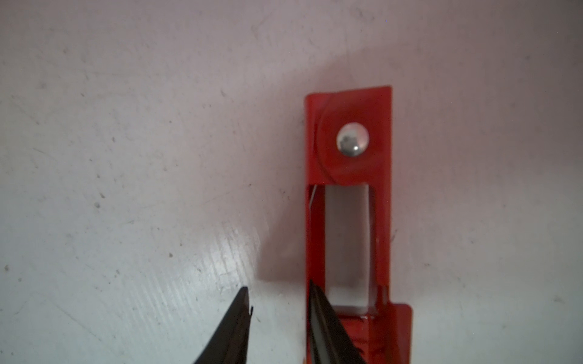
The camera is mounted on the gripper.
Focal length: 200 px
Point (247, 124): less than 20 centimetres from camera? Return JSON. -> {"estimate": true}
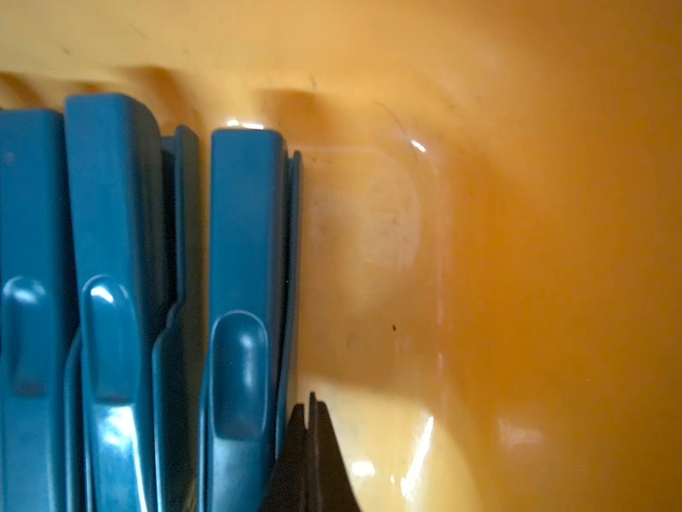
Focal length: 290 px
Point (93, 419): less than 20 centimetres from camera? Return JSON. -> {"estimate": true}
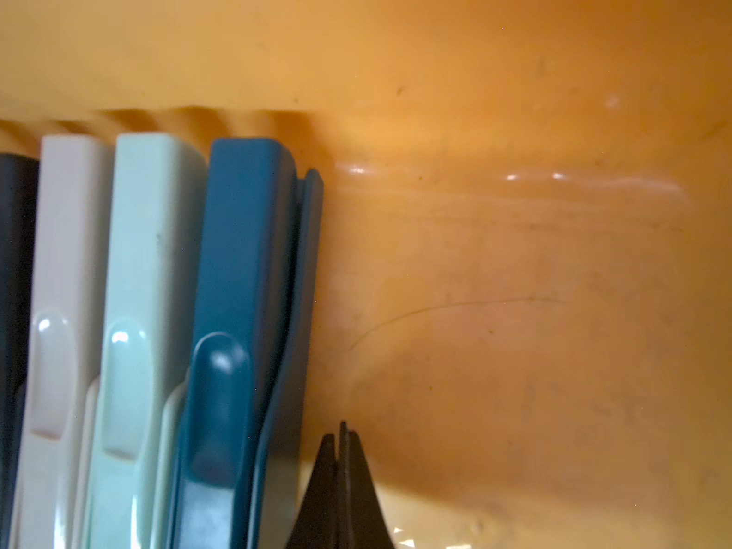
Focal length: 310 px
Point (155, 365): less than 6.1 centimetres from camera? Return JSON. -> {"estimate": false}
